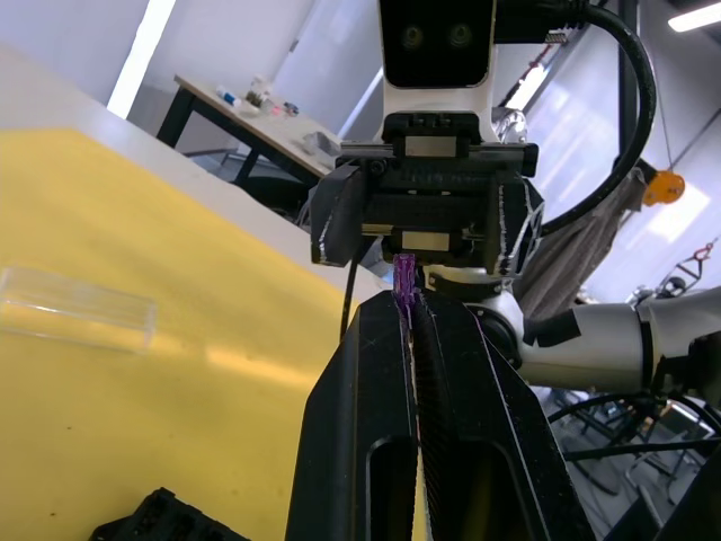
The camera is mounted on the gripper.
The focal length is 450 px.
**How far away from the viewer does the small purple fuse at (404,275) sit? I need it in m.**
Around 0.095 m.

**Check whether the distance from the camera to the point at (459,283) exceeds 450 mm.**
No.

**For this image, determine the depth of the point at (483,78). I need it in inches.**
Around 6.5 in.

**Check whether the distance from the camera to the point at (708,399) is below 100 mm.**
No.

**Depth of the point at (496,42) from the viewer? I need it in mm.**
Around 173 mm.

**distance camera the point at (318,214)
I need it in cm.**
Around 13.7 cm.

